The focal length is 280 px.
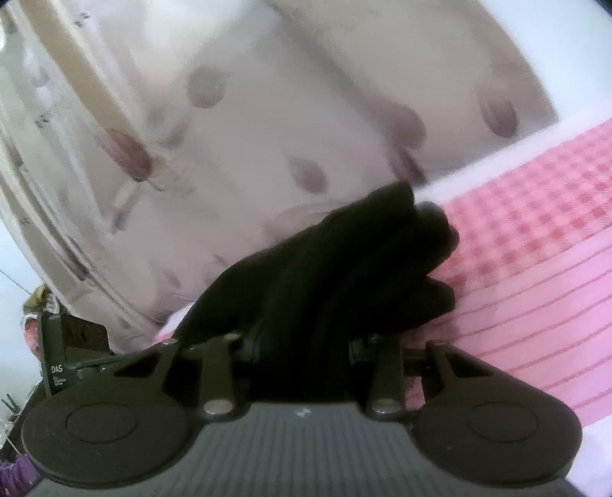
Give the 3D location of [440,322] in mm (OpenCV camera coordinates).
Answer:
(116, 61, 212)

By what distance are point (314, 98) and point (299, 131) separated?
0.202ft

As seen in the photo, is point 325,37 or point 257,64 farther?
point 257,64

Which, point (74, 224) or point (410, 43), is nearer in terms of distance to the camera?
point (410, 43)

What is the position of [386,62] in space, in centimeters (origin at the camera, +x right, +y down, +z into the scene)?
(10.9, -24.0, 29.6)

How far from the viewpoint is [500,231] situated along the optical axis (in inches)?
9.25

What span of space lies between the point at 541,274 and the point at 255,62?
44.6 centimetres

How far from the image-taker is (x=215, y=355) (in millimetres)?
78

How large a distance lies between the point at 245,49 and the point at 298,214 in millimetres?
305

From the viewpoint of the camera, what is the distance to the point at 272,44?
13.32 inches

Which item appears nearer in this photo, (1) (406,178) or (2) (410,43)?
(2) (410,43)

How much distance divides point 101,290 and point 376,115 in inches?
36.69

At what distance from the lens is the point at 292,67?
1.173 feet

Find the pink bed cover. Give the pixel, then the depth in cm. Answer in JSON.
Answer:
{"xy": [536, 268], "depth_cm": 17.5}

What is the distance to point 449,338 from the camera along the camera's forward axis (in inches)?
7.77

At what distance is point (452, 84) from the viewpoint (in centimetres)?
29.8

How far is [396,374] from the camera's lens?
0.067 metres

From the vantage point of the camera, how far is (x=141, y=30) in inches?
13.46
